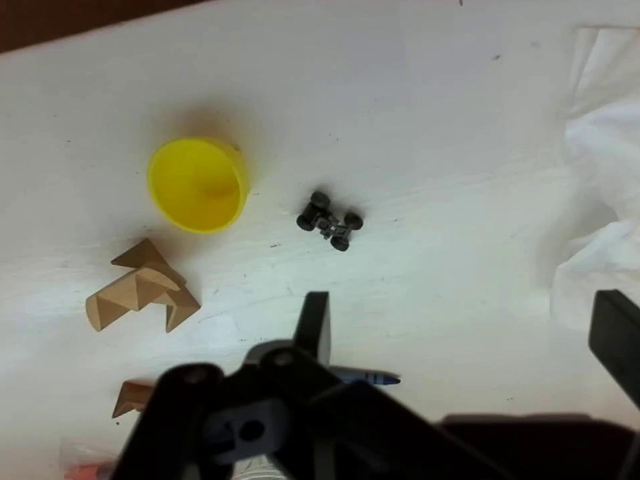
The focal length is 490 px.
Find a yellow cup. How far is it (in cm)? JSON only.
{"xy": [198, 181], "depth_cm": 31.5}
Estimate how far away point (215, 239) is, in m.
0.349
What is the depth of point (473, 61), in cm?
28.4
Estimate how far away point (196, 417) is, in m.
0.094
